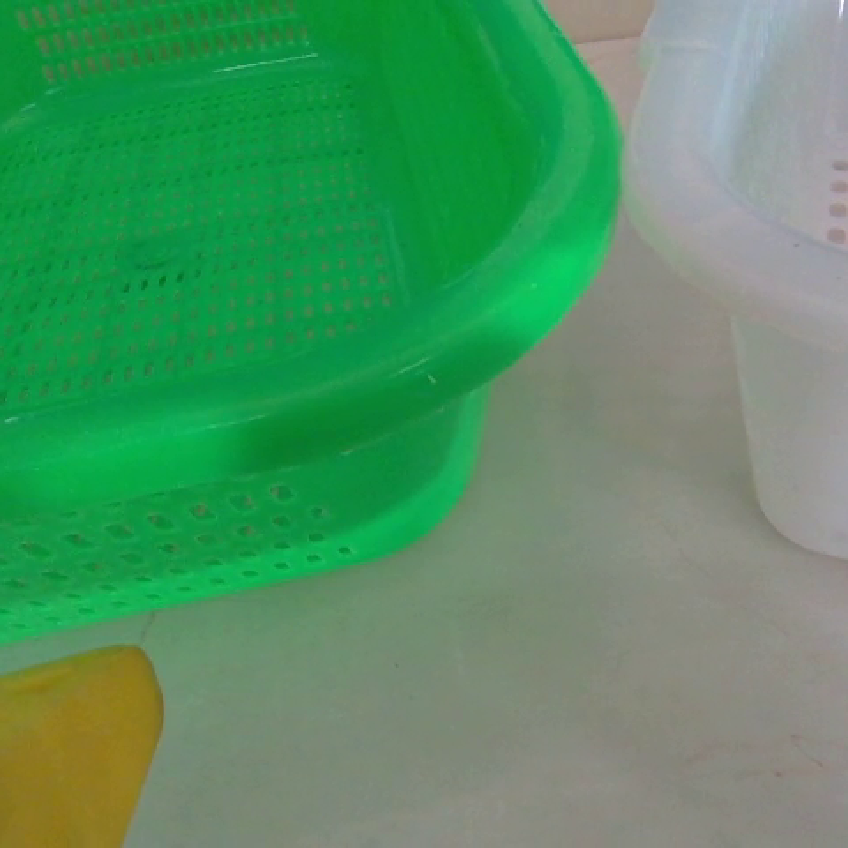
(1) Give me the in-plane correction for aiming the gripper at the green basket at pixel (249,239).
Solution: 0.10 meters left, then 0.02 meters up
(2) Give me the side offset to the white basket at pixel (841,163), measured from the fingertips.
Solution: 0.13 meters right
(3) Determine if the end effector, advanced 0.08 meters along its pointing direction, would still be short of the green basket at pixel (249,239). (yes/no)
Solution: Yes
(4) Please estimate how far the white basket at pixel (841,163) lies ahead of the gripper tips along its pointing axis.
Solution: Approximately 0.21 meters
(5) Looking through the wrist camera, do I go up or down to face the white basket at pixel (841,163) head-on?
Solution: Up
